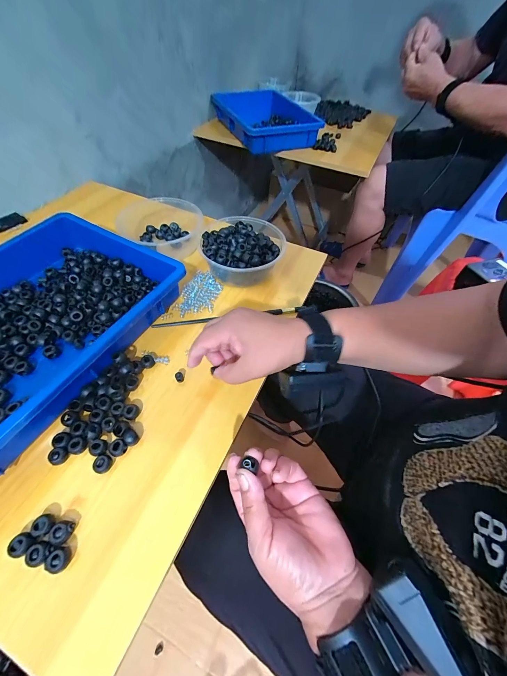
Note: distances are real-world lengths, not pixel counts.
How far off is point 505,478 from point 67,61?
0.837m

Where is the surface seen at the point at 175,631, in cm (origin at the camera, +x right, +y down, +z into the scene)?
(-16.1, 60.0, 53.7)

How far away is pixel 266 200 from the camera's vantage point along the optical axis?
1188mm

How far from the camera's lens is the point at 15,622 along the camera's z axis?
0.201m

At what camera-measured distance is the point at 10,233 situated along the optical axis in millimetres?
469

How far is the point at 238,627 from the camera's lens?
0.278 m

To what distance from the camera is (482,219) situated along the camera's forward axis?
2.223 feet

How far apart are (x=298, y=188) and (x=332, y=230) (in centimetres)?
26.2

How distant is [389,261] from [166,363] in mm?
1227

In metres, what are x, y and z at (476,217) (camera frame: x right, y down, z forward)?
(0.575, -0.310, 0.676)

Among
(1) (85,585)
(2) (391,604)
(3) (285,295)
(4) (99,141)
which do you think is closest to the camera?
(2) (391,604)

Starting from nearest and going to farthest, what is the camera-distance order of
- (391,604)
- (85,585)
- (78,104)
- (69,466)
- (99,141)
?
(391,604)
(85,585)
(69,466)
(78,104)
(99,141)

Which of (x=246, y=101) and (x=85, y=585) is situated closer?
(x=85, y=585)

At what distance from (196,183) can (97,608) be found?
101.5 centimetres

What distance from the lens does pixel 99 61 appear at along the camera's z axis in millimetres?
509

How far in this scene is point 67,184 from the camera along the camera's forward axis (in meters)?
0.552

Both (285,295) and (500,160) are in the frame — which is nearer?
(285,295)

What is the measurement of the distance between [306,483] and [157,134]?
33.42 inches

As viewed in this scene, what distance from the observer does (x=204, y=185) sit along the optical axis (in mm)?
934

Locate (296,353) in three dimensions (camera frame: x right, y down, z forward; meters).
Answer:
(0.041, 0.014, 0.249)

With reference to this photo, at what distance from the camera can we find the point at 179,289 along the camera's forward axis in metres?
0.411

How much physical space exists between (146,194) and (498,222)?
3.087 feet

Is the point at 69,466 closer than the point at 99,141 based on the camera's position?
Yes
